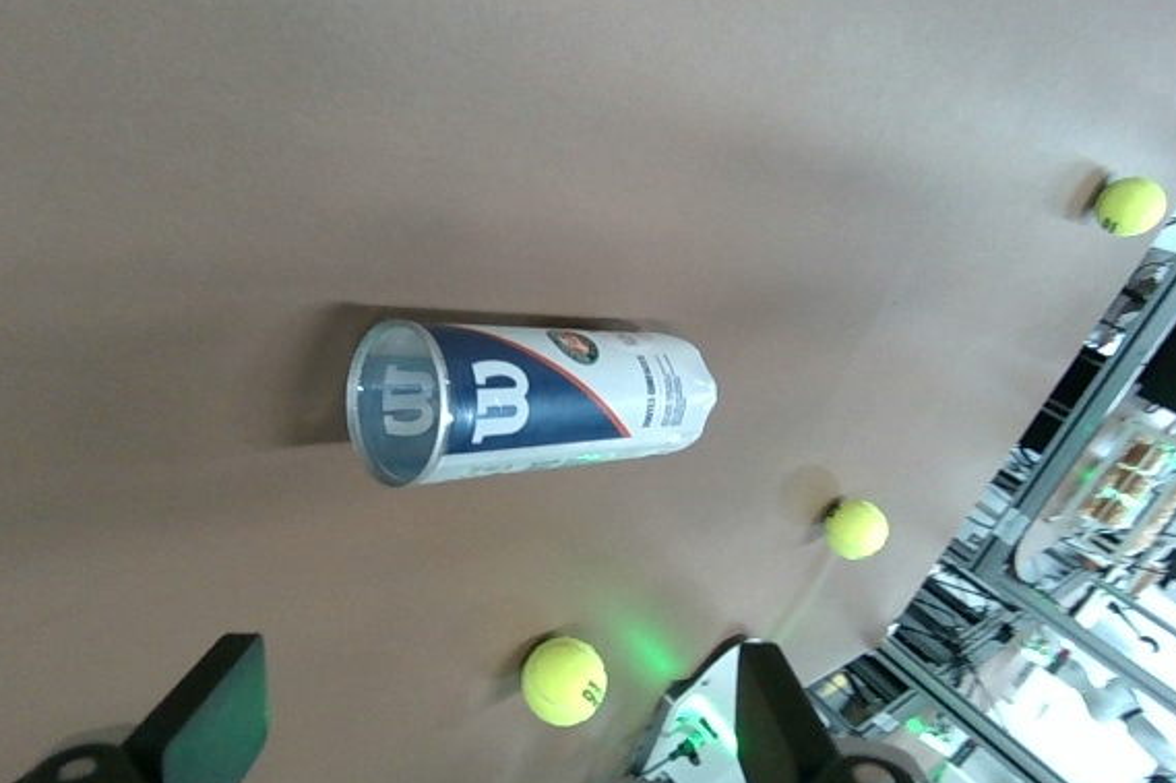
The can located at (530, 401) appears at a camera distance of thirty-seven centimetres.
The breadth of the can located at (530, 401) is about seven centimetres.
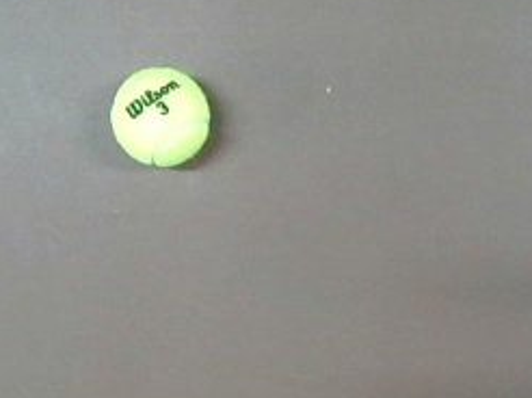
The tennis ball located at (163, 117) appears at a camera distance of fifty-seven centimetres.
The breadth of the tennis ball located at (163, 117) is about seven centimetres.
